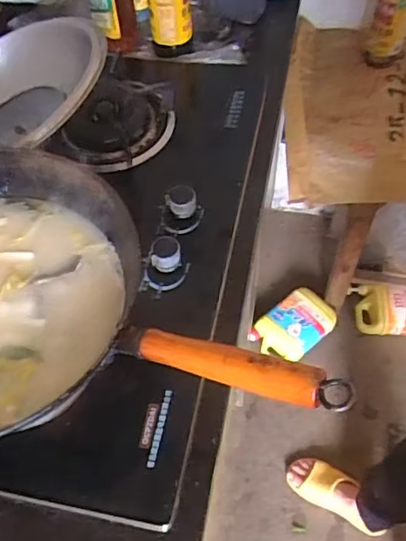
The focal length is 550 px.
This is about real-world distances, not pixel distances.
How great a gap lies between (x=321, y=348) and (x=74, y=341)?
102.2 cm

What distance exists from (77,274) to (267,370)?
0.889 feet

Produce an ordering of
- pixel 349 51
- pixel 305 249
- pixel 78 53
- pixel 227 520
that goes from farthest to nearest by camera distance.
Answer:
pixel 305 249 > pixel 227 520 > pixel 349 51 > pixel 78 53

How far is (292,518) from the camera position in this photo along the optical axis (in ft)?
4.221

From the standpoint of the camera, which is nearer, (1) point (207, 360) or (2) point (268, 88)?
(1) point (207, 360)

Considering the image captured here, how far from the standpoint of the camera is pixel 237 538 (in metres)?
1.257

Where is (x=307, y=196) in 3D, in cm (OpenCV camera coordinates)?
(19.4, -13.6, 102.4)

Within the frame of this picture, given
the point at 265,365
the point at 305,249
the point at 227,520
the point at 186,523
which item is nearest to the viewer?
the point at 265,365

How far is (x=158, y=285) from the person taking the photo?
2.367ft

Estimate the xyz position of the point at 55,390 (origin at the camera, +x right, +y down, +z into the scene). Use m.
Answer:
(-0.142, 0.115, 0.534)

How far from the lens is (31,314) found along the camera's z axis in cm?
58.6

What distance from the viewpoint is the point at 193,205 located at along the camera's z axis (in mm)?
763

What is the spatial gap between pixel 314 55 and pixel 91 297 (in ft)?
2.587

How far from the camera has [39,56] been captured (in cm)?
81.9

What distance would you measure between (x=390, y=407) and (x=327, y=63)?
0.851 metres

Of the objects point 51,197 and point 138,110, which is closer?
point 51,197

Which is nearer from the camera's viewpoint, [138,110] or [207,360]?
[207,360]

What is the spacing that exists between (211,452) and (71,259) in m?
0.266

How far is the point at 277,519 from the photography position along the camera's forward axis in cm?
128.4

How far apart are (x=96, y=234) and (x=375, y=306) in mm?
1054

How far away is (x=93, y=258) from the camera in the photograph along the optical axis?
2.052ft

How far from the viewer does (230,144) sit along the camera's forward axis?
41.53 inches

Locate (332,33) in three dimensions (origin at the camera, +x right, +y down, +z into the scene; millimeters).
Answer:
(271, -493, 1161)
